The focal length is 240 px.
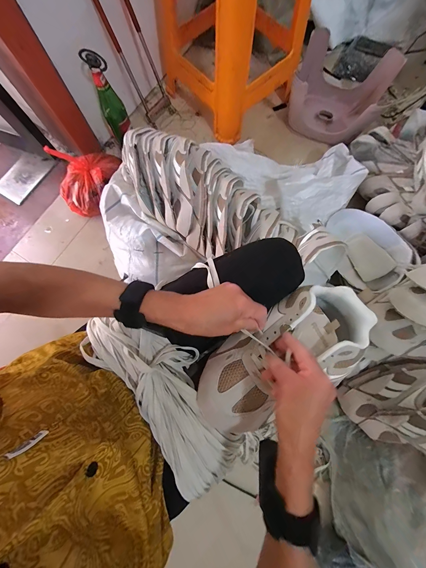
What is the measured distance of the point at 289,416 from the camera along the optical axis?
0.246 metres

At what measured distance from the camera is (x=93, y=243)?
31.35 inches

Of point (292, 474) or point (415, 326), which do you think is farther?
point (415, 326)

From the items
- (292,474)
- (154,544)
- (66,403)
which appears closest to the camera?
(292,474)

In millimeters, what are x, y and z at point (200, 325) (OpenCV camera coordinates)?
(-14, 47, 268)

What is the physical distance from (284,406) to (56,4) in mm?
1046

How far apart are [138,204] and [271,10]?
910 mm

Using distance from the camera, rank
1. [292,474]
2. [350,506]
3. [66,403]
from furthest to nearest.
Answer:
[350,506]
[66,403]
[292,474]

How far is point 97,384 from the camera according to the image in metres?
0.314

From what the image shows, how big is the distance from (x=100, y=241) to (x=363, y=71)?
1.192 metres

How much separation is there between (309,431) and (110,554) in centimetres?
21.7

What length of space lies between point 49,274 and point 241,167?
23.76 inches

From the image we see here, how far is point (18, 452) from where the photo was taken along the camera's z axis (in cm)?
17.9

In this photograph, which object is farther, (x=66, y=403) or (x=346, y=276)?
(x=346, y=276)

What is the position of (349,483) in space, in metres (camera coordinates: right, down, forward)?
(0.336, 0.488, 0.582)

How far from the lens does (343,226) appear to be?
709mm

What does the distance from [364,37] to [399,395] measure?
4.164ft

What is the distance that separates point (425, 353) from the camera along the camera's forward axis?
50.0cm

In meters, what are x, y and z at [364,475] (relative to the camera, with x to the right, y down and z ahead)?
(0.361, 0.456, 0.567)

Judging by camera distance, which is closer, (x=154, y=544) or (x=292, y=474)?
(x=292, y=474)

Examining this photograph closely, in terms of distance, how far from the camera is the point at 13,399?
25.2cm

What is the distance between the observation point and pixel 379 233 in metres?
0.655

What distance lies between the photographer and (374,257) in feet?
2.175
